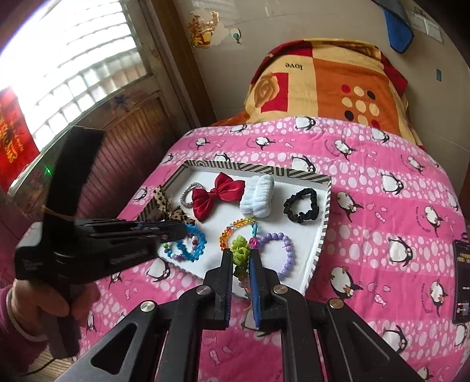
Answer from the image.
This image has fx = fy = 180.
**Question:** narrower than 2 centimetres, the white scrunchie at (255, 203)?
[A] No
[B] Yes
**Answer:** [A]

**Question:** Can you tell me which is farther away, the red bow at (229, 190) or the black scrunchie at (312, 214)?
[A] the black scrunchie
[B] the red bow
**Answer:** [B]

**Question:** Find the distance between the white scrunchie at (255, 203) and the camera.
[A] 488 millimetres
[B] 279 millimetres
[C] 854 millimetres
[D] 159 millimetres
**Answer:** [B]

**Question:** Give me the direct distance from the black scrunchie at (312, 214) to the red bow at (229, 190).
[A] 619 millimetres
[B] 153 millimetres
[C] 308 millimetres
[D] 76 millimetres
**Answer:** [B]

